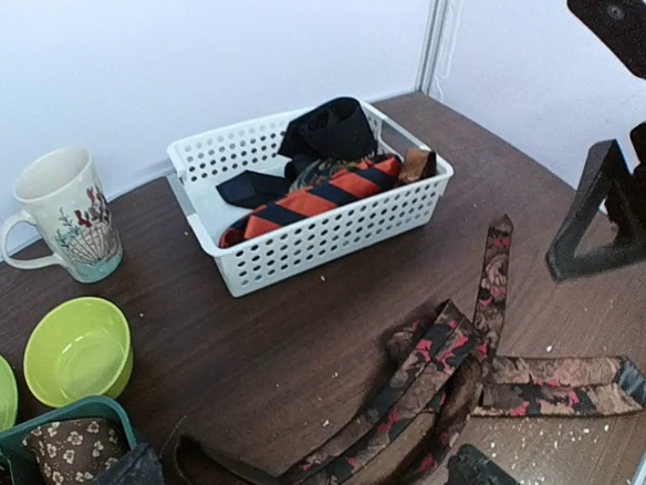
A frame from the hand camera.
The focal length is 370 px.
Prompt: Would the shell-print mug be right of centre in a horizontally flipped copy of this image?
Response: Yes.

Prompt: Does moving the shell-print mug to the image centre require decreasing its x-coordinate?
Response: No.

